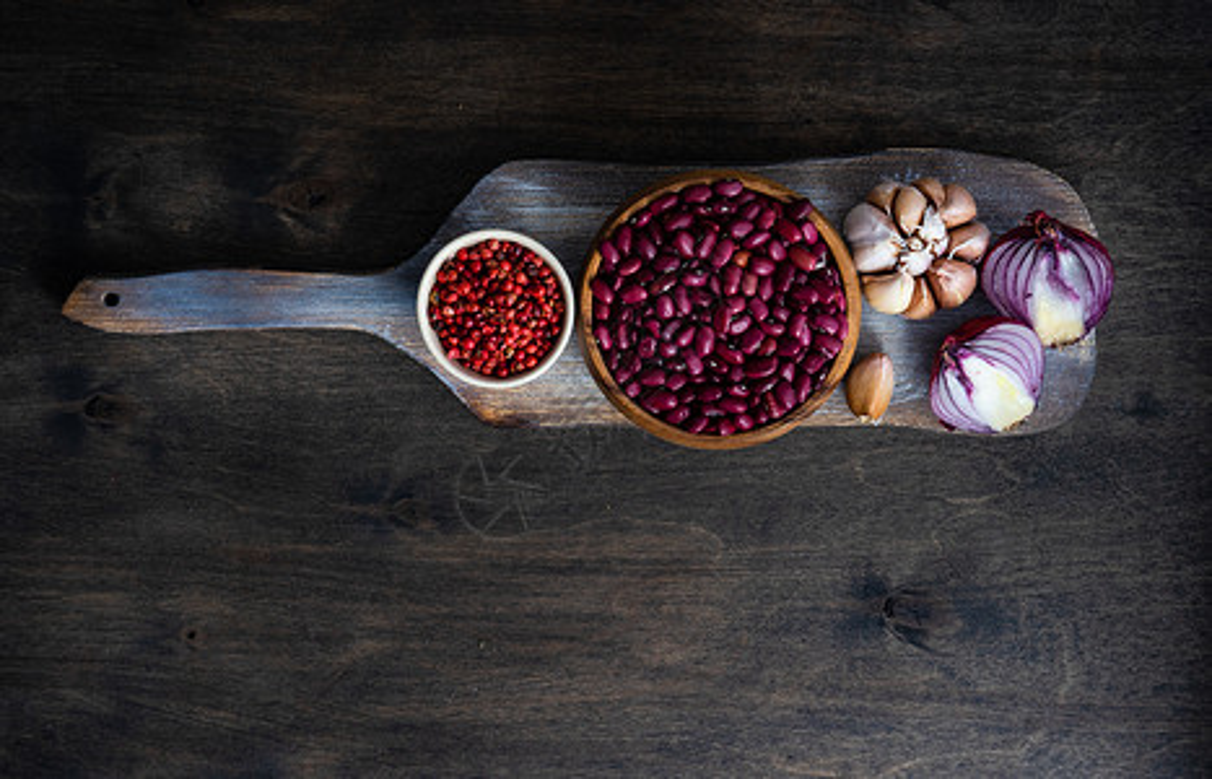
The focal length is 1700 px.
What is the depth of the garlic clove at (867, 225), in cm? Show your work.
Endpoints: (843, 231), (897, 231)
Physical size ~ 2.4 cm
Apparent size = 897 - 843 = 54 px
Distance from the camera = focal length * physical size / apparent size = 1700 * 2.4 / 54 = 75.6 cm
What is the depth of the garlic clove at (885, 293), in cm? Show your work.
Endpoints: (862, 290), (914, 290)
Physical size ~ 2.3 cm
Apparent size = 914 - 862 = 52 px
Distance from the camera = focal length * physical size / apparent size = 1700 * 2.3 / 52 = 75.2 cm
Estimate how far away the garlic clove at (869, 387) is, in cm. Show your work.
Endpoints: (873, 352), (873, 423)
Physical size ~ 3.2 cm
Apparent size = 423 - 352 = 71 px
Distance from the camera = focal length * physical size / apparent size = 1700 * 3.2 / 71 = 76.6 cm
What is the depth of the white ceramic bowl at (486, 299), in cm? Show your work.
Endpoints: (495, 229), (495, 388)
Physical size ~ 7.0 cm
Apparent size = 388 - 229 = 159 px
Distance from the camera = focal length * physical size / apparent size = 1700 * 7.0 / 159 = 74.8 cm
